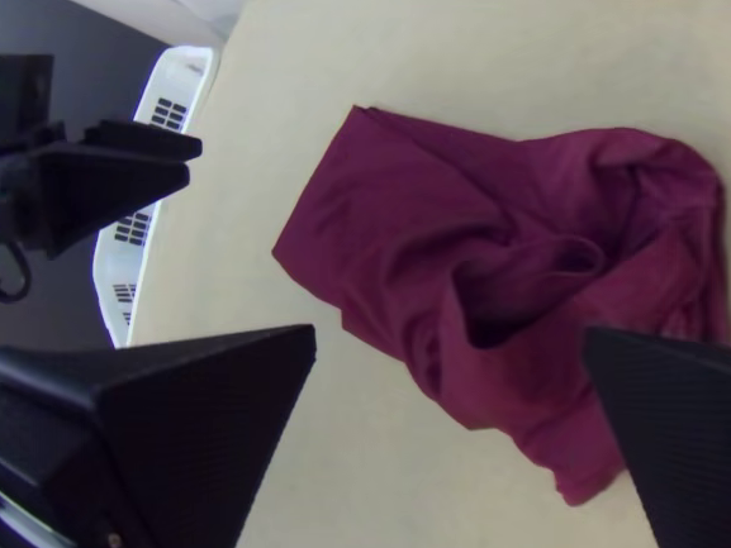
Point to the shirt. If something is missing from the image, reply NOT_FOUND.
(402, 217)
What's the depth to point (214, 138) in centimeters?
About 54.9 centimeters.
